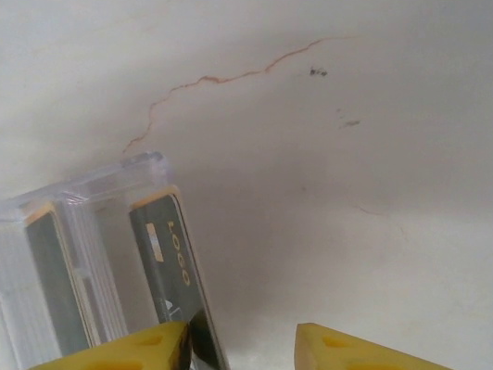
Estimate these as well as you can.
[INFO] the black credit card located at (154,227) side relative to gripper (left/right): left
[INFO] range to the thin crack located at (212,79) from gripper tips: 10.1 centimeters
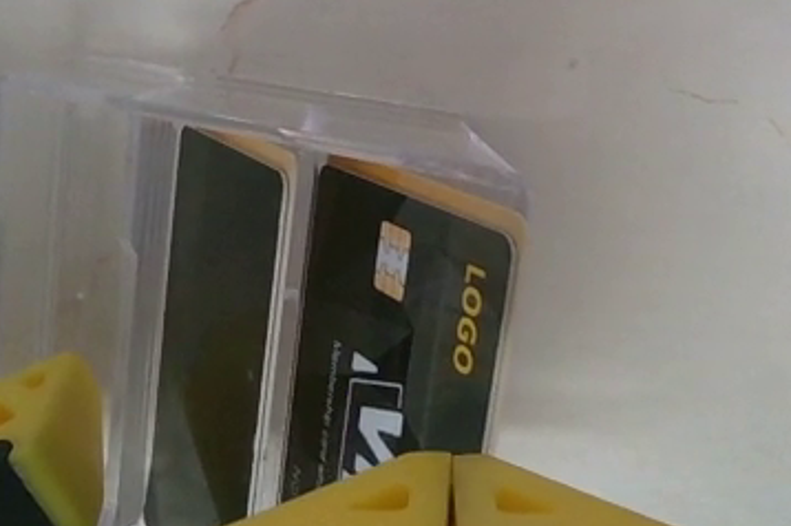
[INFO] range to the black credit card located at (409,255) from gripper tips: 3.9 centimeters
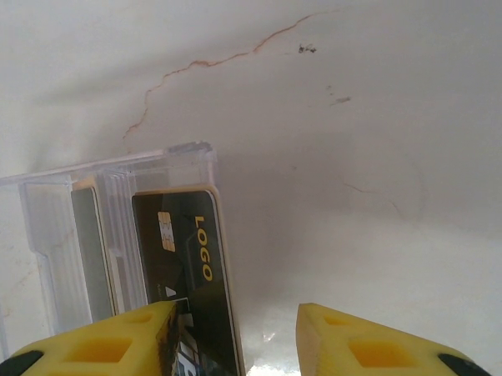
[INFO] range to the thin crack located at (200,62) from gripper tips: 10.0 centimeters
